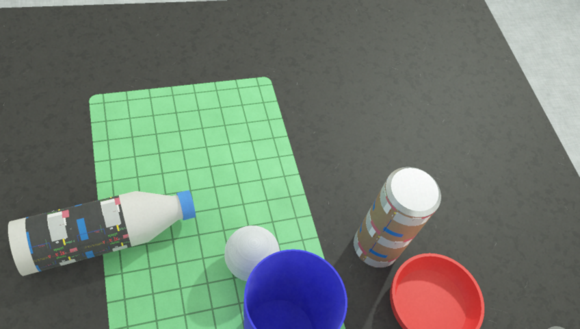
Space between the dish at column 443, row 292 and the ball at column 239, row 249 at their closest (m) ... 0.121
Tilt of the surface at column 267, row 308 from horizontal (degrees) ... 0
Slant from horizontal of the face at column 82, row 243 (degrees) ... 51
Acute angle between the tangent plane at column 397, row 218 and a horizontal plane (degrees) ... 90
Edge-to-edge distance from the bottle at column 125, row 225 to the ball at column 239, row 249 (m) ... 0.044
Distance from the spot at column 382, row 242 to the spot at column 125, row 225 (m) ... 0.256
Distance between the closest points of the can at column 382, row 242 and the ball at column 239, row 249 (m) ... 0.089
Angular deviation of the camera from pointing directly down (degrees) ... 33
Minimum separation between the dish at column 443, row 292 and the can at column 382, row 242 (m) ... 0.009
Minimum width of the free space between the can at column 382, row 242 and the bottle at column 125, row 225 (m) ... 0.176
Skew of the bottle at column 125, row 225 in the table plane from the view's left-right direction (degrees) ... 21
